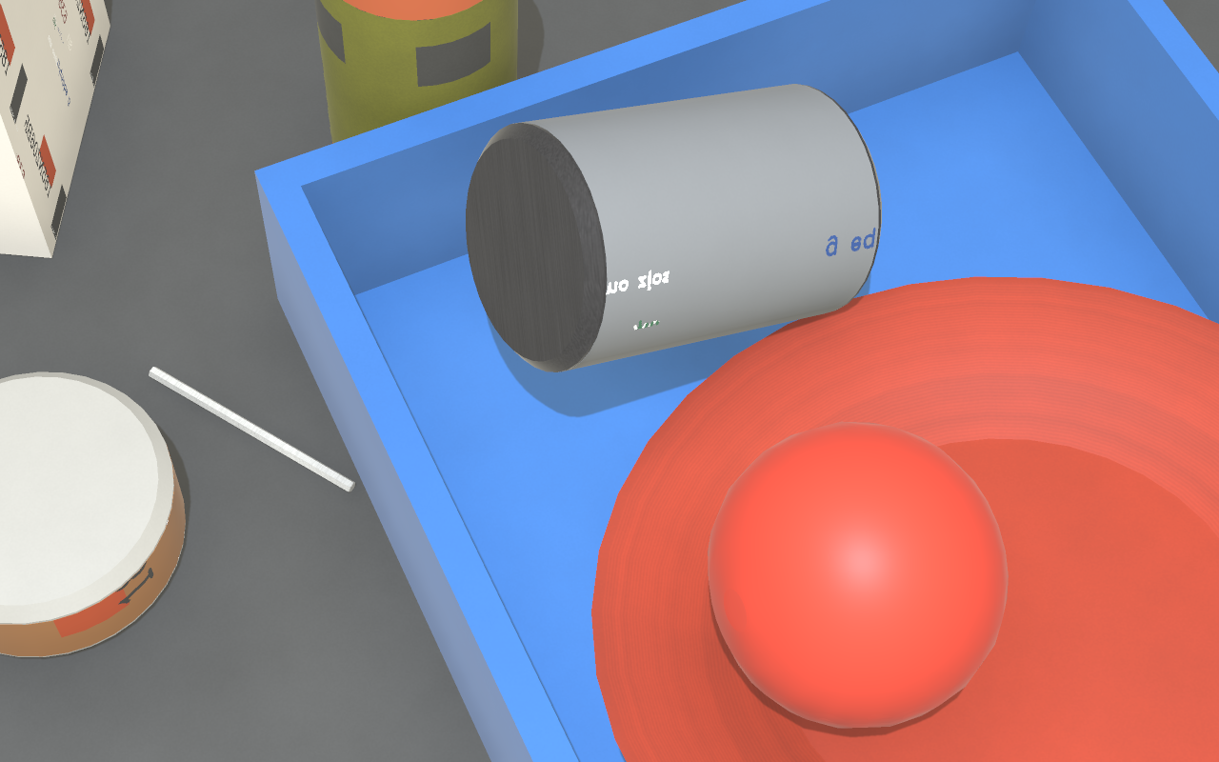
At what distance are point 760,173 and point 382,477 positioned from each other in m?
0.144

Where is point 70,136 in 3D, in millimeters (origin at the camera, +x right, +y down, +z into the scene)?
(-187, -85, 694)

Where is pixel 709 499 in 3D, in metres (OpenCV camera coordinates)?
(0.031, 0.036, 0.611)

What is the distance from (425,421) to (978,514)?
0.205m

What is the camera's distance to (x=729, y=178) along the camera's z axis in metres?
0.581

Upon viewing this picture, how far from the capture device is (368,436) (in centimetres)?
59.6

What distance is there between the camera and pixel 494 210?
0.594 meters

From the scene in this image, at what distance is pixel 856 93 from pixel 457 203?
0.157 metres

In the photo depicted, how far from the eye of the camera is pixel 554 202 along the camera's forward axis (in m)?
0.564

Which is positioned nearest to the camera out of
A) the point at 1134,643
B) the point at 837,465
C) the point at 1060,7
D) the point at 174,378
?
the point at 837,465

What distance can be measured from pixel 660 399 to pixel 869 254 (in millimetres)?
93

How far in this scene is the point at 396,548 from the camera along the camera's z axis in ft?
2.062

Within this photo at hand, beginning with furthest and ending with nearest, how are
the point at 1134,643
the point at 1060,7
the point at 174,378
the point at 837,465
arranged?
the point at 1060,7 > the point at 174,378 > the point at 1134,643 > the point at 837,465

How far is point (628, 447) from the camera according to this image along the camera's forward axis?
65.6 centimetres

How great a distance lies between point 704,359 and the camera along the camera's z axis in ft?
2.210

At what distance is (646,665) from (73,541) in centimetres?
17.5

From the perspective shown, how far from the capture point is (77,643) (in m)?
0.606

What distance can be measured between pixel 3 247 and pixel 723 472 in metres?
0.260

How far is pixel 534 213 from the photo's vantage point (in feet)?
1.885

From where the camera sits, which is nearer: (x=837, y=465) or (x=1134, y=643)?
(x=837, y=465)

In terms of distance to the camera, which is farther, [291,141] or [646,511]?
[291,141]

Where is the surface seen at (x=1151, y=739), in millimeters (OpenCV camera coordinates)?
(151, 100, 558)
